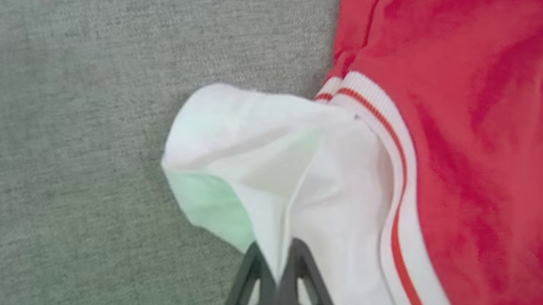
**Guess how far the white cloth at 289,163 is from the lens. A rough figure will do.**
12 cm

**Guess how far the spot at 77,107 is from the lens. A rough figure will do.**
14 cm

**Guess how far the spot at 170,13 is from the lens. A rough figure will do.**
15 cm

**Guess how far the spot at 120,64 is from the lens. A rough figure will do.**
15 cm

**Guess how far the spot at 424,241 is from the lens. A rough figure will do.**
14 cm

